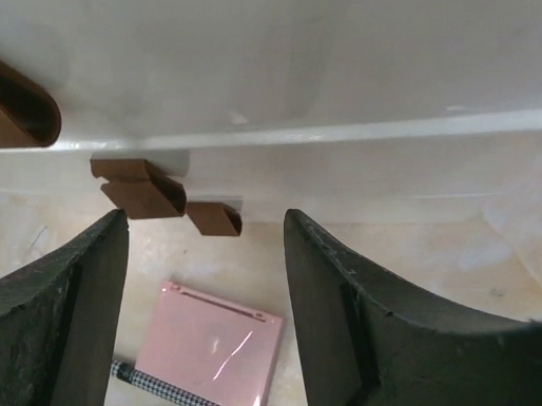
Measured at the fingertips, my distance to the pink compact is 13 cm.
